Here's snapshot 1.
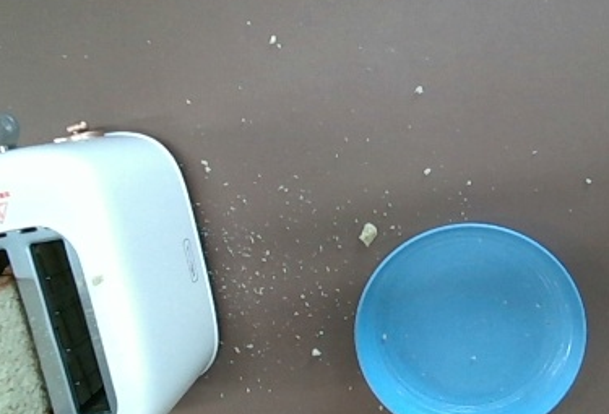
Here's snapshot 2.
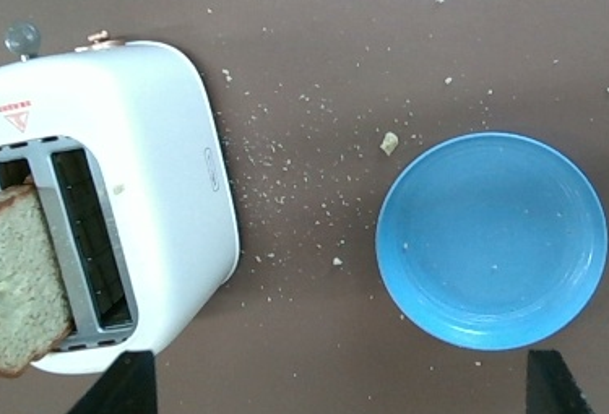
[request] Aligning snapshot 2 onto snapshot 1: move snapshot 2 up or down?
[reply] Down
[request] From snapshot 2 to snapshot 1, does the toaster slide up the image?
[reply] No
